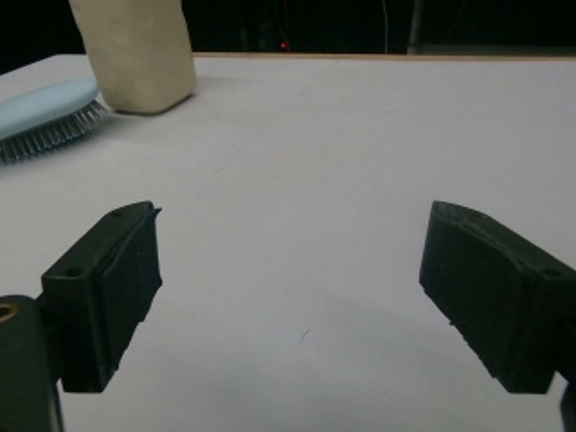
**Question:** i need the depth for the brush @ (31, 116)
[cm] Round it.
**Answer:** 30

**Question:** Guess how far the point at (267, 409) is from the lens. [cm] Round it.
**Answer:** 13

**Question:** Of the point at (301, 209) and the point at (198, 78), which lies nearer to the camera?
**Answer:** point at (301, 209)

